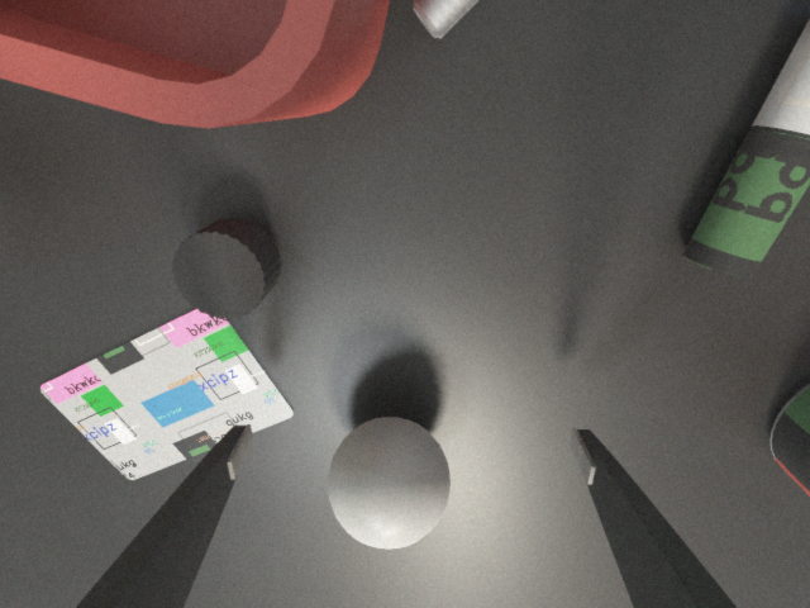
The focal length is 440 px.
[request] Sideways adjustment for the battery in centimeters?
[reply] 9.0 cm to the right
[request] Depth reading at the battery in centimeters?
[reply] 11.4 cm
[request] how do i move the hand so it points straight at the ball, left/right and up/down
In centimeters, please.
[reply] 0.6 cm to the left and 0.6 cm down
